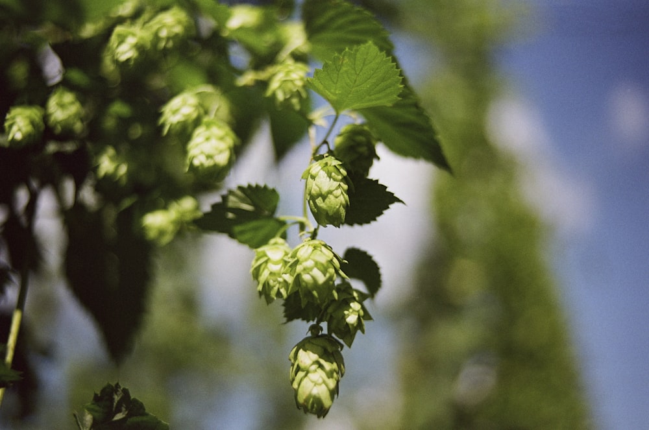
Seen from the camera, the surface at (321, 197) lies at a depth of 26.8 centimeters.
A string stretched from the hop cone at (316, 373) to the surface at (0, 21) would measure 30.4 centimeters.
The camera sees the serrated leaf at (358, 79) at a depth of 29.7 centimeters.
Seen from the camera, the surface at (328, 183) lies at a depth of 26.8 centimeters.
